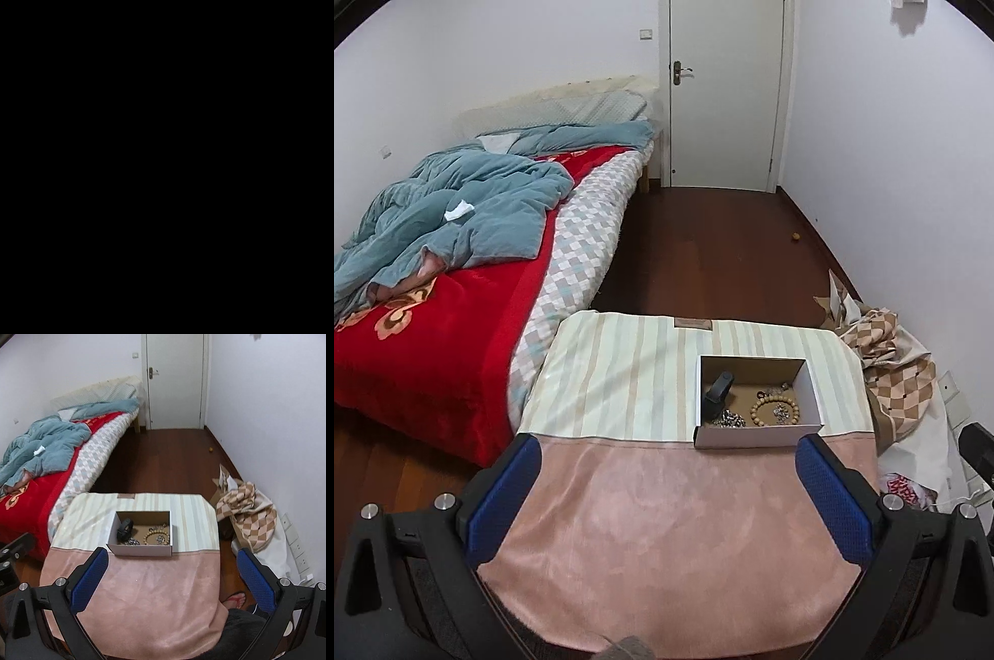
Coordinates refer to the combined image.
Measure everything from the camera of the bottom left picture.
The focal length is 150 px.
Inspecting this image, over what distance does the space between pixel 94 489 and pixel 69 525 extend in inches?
34.97

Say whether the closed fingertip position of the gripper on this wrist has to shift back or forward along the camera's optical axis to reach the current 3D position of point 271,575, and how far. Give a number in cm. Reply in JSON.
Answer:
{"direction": "back", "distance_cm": 6.2}

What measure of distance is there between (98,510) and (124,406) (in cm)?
154.0

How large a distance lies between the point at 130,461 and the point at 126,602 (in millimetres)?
1506

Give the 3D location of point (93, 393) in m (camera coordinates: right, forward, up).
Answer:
(-1.041, 1.753, 1.529)

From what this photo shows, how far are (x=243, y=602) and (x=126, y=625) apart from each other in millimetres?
672

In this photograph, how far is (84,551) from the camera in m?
0.445

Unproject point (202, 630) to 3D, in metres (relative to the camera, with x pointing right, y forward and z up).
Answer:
(0.090, 0.262, -0.325)

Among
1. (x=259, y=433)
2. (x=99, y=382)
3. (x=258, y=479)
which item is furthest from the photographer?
(x=99, y=382)

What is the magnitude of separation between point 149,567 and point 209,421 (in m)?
2.254

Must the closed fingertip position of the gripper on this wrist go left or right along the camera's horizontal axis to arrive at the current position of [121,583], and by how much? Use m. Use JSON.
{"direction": "left", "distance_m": 0.128}

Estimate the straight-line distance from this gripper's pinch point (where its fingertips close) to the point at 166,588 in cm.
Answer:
31.0

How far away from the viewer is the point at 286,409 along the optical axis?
542mm

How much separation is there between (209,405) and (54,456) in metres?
2.090

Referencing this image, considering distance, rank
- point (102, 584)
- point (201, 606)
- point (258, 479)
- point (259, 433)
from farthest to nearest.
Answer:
point (258, 479)
point (259, 433)
point (102, 584)
point (201, 606)

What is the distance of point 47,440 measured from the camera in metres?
0.851

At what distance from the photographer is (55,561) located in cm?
40.7

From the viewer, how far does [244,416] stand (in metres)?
1.051

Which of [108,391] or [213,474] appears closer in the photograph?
[213,474]

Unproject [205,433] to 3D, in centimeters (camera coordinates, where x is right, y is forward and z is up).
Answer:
(64.4, 219.3, 99.1)

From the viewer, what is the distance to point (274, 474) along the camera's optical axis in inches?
30.63

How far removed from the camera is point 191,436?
6.815 ft

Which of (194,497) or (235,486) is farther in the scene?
(235,486)

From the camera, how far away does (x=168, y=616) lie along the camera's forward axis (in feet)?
1.001

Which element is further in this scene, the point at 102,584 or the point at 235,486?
the point at 235,486

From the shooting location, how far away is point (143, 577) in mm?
386

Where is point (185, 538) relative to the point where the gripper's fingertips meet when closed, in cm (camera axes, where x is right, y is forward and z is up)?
(6.3, 34.6, -8.8)
